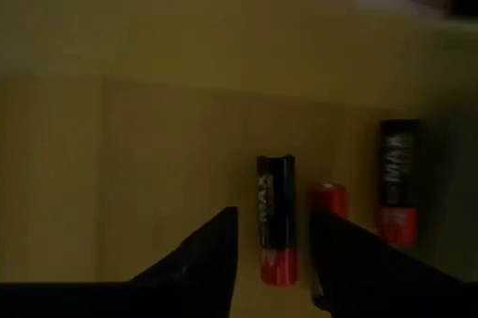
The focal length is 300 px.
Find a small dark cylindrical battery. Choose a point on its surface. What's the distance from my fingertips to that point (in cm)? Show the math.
Where the fingertips would meet: pixel (272, 219), depth ~ 10.9 cm
Small dark cylindrical battery: pixel (400, 130), depth ~ 12.2 cm
Ahead = object depth - fingertip depth = 12.2 - 10.9 = 1.3 cm
Right of the fingertips ~ 5.3 cm
Down from the fingertips ~ -3.4 cm
Distance = sqrt(ahead**2 + right**2 + down**2) = sqrt(1.3**2 + 5.3**2 + (-3.4)**2) = 6.4 cm
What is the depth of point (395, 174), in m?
0.122
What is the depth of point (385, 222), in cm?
12.6
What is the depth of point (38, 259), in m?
0.122
